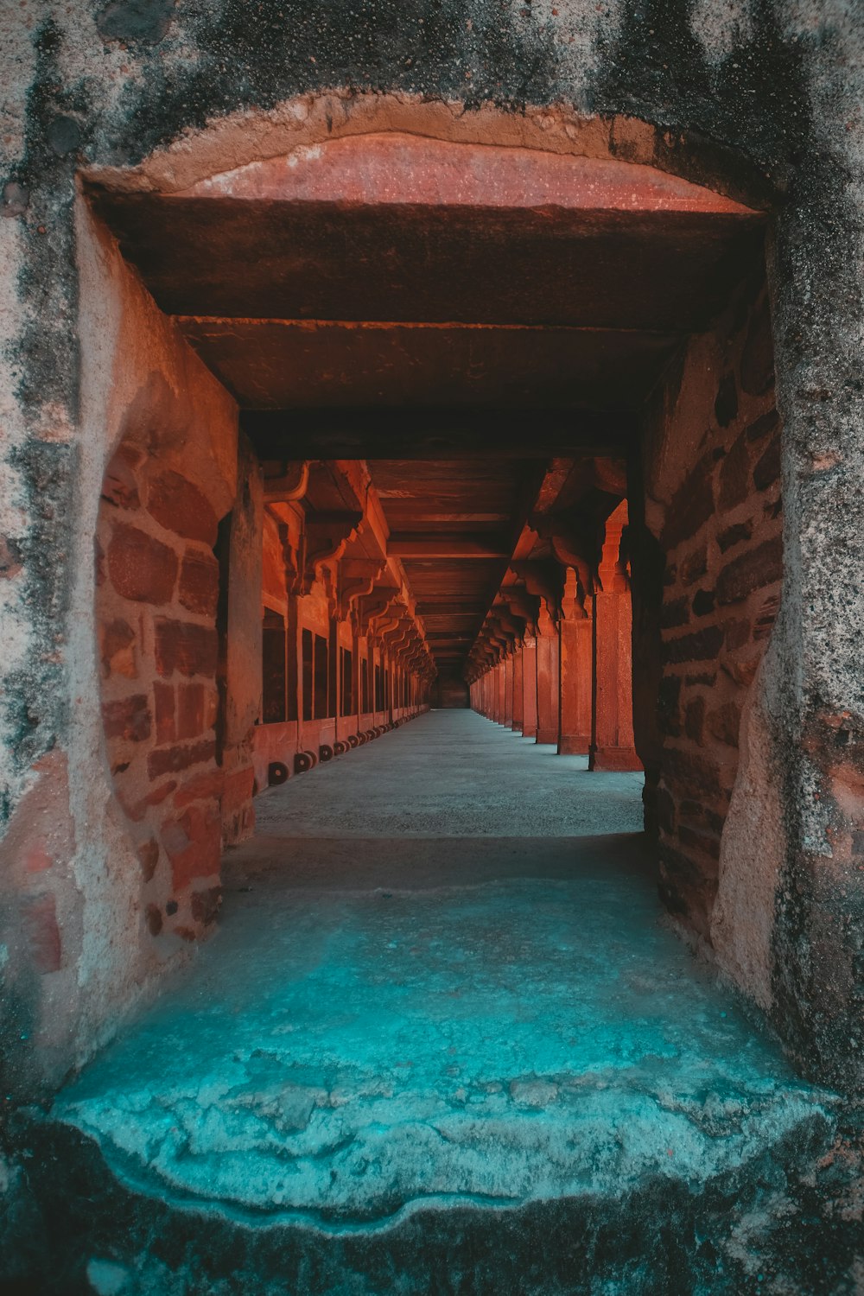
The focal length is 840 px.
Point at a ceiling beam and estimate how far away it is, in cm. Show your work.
Pixel: (435, 435)
Edges: (245, 430), (633, 435)
Span in pixels = sqrt((633 - 245)**2 + (435 - 430)**2) = 388 px
Actual span ~ 116.9 cm
Depth = focal length * actual span / span in pixels = 840 * 116.9 / 388 = 253.1 cm
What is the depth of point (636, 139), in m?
1.471
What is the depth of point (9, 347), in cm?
137.0
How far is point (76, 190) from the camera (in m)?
1.421
